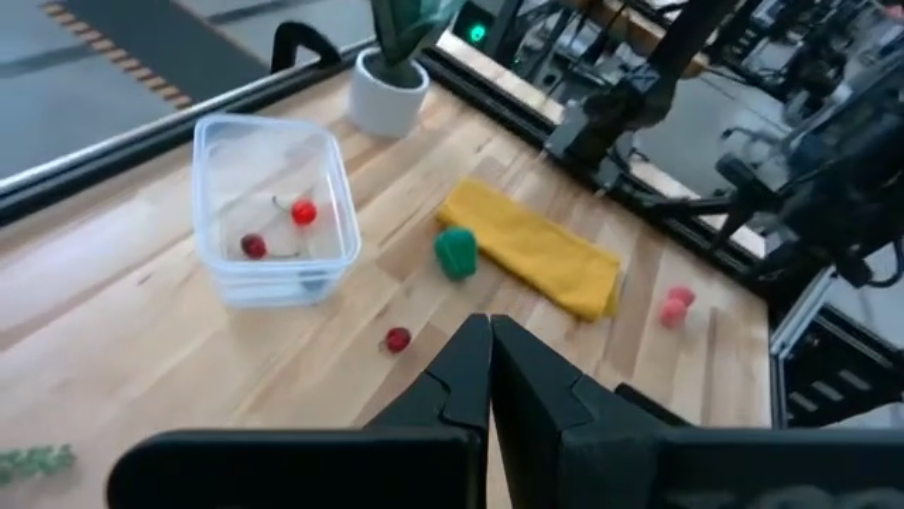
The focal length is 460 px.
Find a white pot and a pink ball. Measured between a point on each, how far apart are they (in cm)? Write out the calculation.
White pot: at (384, 106), depth ≈ 57.4 cm
Pink ball: at (673, 311), depth ≈ 57.9 cm
Gap across the image ≈ 44.7 cm
Depth gap = 57.9 − 57.4 = 0.5 cm
Distance = √(gap across the image² + depth gap²) = √(44.7² + 0.5²) = 44.7 cm
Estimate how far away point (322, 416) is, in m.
0.366
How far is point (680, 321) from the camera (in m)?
0.595
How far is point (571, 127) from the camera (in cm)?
74.4
